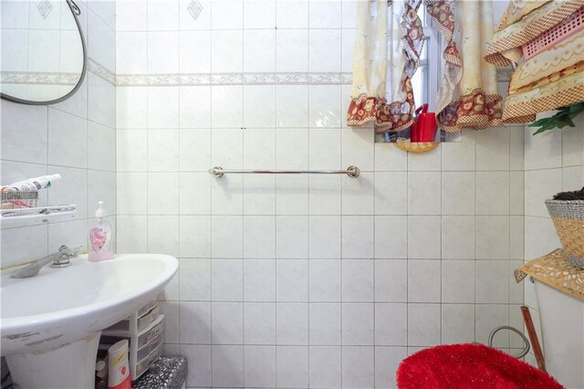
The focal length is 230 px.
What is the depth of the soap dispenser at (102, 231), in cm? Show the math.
Edge pixels: (101, 201), (100, 261)
Physical size ≈ 23.9 cm
Apparent size = √((101 - 100)² + (261 - 201)²) = 60 px
Depth = focal length · physical size / apparent size = 230 · 23.9 / 60 = 91.6 cm
